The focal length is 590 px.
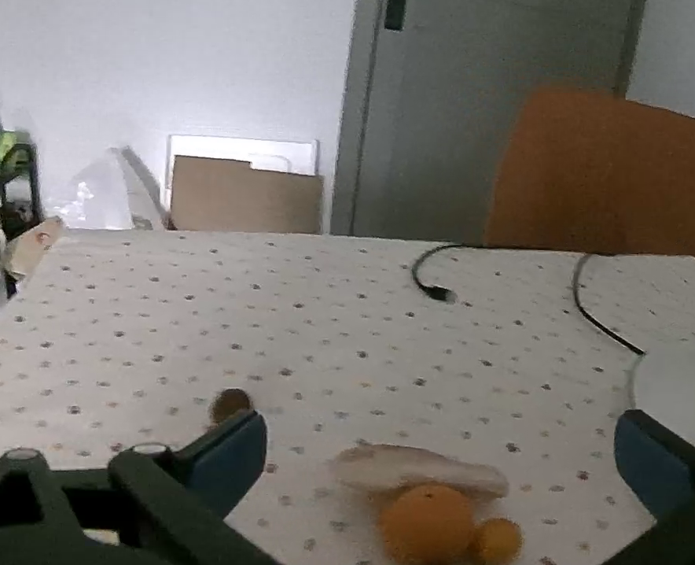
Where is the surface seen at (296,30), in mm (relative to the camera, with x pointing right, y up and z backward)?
(-163, 708, -1555)

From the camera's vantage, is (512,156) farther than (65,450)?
Yes

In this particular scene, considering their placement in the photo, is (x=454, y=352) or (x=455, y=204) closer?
(x=454, y=352)

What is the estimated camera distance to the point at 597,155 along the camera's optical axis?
754mm

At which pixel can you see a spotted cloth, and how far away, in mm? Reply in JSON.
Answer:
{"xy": [293, 336], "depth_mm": 416}

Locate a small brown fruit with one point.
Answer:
(232, 403)

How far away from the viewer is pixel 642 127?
0.769 metres

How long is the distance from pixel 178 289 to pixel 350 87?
1.279m

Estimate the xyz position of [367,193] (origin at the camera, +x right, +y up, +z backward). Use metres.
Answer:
(0.058, 0.266, -1.758)

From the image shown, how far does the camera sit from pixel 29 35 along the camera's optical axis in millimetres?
1506

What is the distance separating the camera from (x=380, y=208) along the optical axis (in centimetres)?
177.9

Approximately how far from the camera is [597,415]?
35.2 centimetres

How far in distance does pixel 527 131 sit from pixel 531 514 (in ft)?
1.865

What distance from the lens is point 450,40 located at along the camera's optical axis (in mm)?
1559

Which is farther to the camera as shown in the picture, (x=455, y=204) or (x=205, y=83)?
(x=455, y=204)

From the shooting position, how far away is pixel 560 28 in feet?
5.064

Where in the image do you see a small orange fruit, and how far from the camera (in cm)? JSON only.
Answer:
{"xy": [498, 542], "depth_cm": 24.2}

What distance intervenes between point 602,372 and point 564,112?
1.545 ft

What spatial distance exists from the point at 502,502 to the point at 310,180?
1.479 m

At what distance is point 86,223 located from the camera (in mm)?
1512
